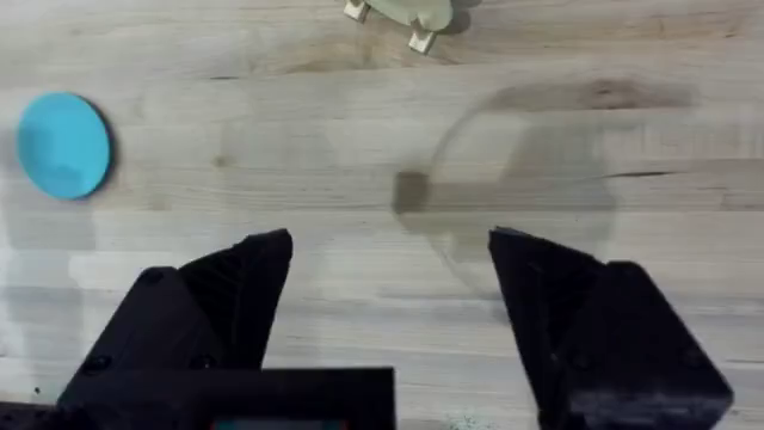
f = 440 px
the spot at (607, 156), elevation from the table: 0.0 in
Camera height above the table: 16.7 in
